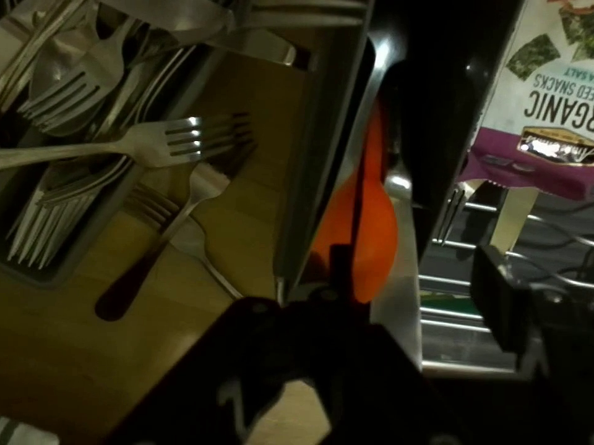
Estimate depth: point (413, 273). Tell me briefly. Roughly 0.170 metres.
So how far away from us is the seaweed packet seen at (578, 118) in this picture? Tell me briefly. Depth: 0.235 metres.
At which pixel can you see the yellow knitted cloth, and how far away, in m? I can't answer that: there isn't a yellow knitted cloth in the photo.
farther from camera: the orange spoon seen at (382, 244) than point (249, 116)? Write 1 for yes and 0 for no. 0
